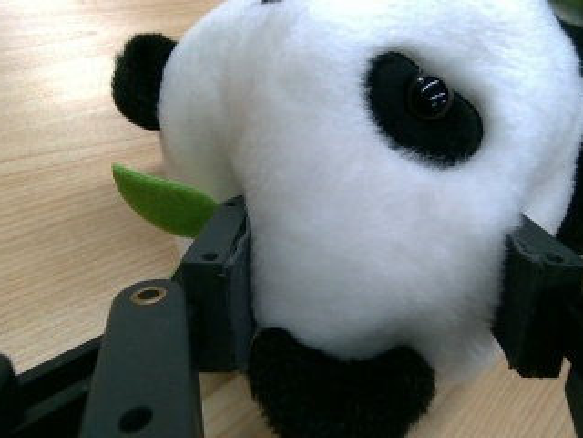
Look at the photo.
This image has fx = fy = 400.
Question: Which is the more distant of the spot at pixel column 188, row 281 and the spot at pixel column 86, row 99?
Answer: the spot at pixel column 86, row 99

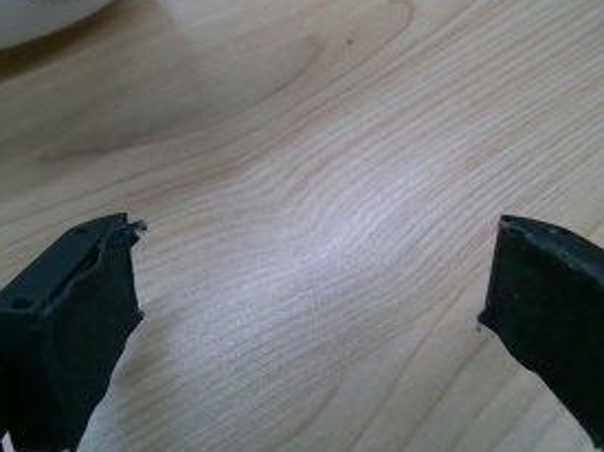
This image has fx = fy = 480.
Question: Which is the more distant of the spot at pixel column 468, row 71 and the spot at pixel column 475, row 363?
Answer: the spot at pixel column 468, row 71

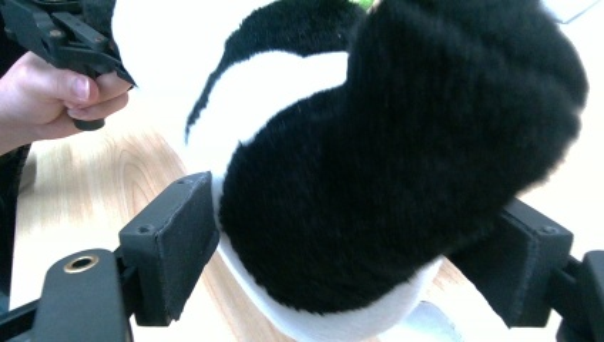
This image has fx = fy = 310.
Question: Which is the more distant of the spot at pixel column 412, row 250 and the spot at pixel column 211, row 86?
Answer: the spot at pixel column 211, row 86

